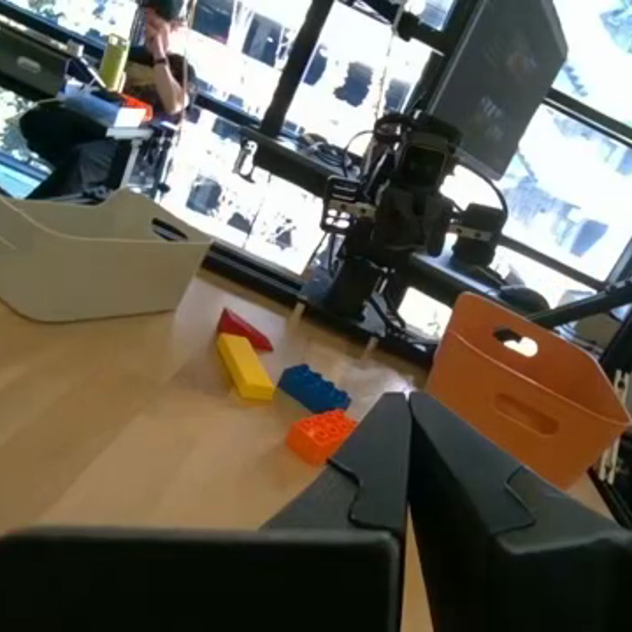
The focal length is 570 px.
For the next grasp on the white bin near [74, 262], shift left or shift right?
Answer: left
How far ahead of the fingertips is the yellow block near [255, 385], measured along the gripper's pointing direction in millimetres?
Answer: 365
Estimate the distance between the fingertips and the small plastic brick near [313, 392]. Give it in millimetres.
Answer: 440
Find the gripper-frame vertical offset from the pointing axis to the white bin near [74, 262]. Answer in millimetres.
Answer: down: 58
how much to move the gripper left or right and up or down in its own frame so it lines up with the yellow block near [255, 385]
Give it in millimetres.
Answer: left: 95, down: 174
